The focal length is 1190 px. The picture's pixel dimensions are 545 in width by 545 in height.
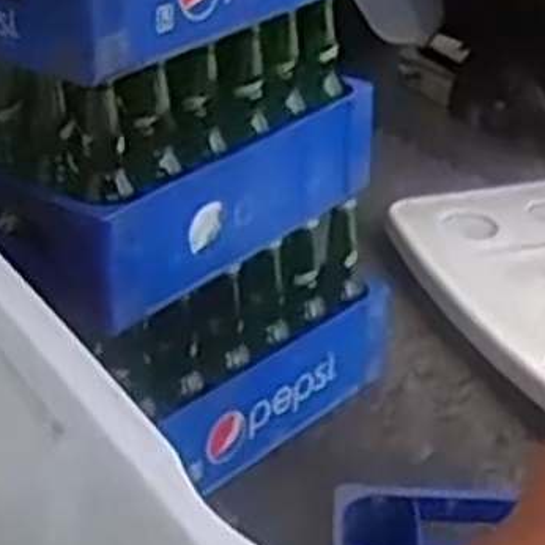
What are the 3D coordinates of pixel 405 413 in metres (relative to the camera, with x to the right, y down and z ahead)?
(0.150, 0.158, 1.347)

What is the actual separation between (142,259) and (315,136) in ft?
0.828

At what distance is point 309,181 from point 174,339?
0.208 m

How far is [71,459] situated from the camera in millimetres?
754

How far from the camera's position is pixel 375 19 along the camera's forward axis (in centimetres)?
155.0

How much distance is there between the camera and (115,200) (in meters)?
0.992

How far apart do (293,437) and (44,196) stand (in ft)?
1.341

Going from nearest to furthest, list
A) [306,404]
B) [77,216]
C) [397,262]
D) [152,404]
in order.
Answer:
1. [77,216]
2. [152,404]
3. [306,404]
4. [397,262]

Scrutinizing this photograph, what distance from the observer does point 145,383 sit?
1133 mm

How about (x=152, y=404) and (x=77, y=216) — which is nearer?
(x=77, y=216)

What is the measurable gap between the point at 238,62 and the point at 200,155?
0.126 metres

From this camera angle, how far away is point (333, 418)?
4.293 ft

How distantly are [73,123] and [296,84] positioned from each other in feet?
0.859

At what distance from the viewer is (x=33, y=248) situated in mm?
1077

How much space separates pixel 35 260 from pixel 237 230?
0.613 ft

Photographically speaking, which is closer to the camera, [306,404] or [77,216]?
[77,216]

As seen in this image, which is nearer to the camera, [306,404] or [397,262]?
[306,404]

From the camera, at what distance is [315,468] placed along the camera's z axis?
125.6 cm

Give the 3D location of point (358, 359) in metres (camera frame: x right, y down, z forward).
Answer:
(0.098, 0.099, 1.361)

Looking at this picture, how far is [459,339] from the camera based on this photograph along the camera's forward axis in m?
1.490

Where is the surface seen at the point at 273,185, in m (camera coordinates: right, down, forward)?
(0.001, -0.084, 1.138)

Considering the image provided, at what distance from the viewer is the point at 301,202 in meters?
1.189

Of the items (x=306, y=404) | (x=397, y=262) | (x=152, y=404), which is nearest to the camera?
(x=152, y=404)
